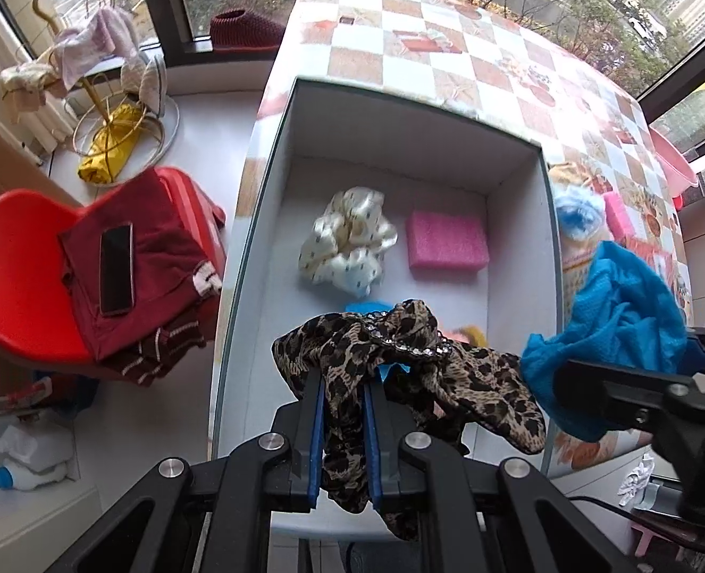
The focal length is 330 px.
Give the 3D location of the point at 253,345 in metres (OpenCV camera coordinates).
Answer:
(-0.073, 0.044, 0.231)

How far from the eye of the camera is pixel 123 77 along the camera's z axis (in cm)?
63.4

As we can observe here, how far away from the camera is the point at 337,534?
13.7 centimetres

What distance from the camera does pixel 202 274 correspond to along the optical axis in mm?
465

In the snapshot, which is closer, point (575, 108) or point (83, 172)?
point (575, 108)

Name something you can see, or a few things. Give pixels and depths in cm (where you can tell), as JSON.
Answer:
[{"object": "white box", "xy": [265, 263]}, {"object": "leopard-print cloth", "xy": [403, 354], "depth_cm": 10.0}]

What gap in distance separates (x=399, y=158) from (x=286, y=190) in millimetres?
103

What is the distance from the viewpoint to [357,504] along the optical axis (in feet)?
0.345

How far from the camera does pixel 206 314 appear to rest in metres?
0.475

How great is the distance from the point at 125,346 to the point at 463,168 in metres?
0.518

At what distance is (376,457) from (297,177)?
254 millimetres

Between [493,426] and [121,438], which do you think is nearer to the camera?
[493,426]

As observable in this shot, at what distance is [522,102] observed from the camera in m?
0.365

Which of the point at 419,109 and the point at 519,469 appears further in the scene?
the point at 419,109

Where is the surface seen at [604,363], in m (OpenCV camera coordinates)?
(0.081, 0.024, 0.080)

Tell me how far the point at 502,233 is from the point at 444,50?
0.295 metres

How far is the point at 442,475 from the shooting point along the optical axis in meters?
0.063

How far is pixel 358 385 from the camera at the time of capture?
0.329 feet
